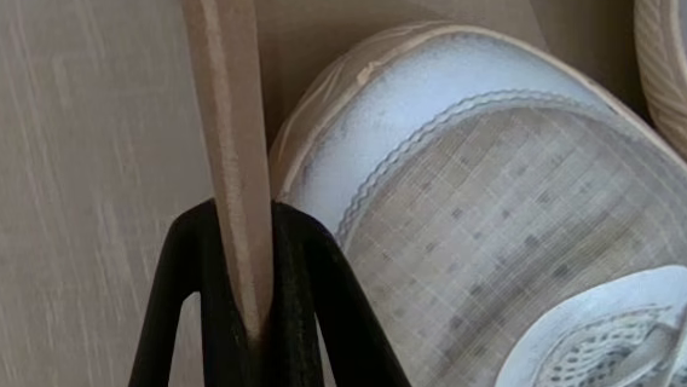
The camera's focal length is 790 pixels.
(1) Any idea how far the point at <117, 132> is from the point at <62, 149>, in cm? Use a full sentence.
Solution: A straight line from the point at <117, 132> to the point at <62, 149> would be 2.1 cm long.
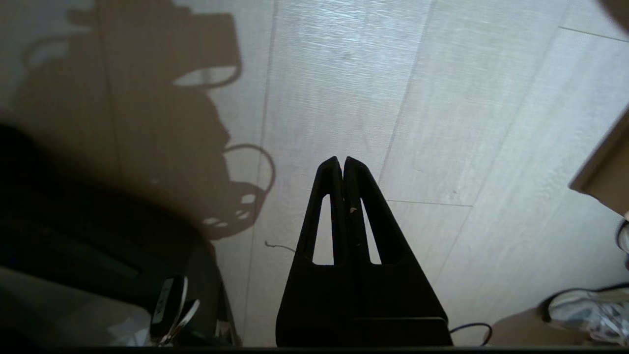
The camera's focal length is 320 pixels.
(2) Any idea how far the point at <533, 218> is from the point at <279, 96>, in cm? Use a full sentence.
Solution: A straight line from the point at <533, 218> to the point at <279, 96> would be 54.8 cm long.
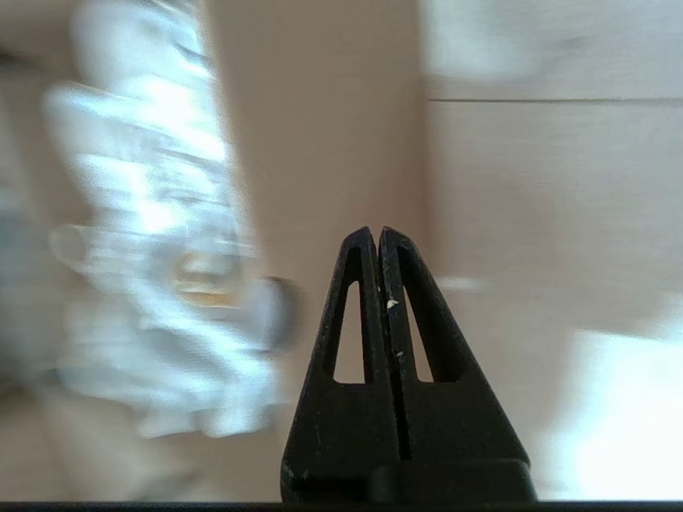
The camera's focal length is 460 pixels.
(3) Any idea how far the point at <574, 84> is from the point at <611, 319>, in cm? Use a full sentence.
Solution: A straight line from the point at <574, 84> to the point at <611, 319> would be 10.9 cm long.
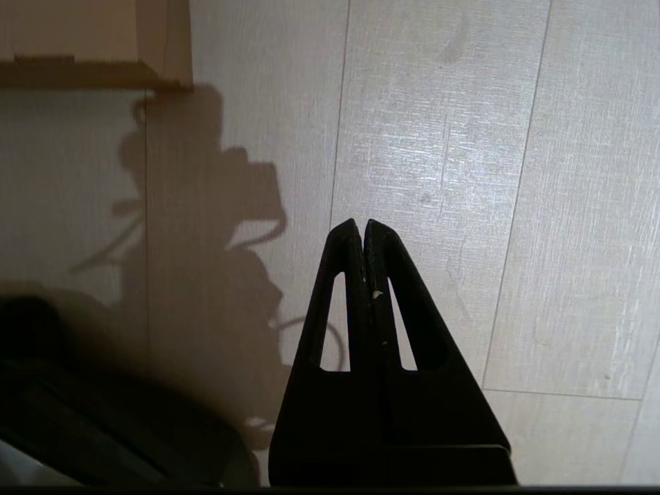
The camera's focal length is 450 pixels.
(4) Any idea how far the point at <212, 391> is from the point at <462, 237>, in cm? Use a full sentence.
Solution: A straight line from the point at <212, 391> to the point at <462, 237> would be 33.5 cm long.
